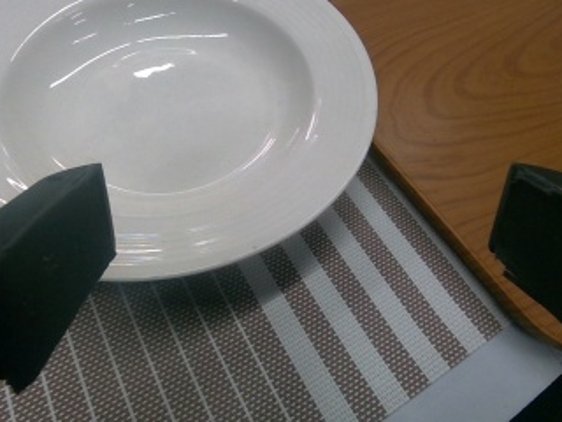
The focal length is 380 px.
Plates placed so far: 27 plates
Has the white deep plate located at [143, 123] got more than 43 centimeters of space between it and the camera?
nope
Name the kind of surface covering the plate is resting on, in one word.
Placemat
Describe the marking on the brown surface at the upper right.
It has a curving wood grain pattern.
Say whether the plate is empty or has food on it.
The plate is empty.
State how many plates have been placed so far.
27 plates
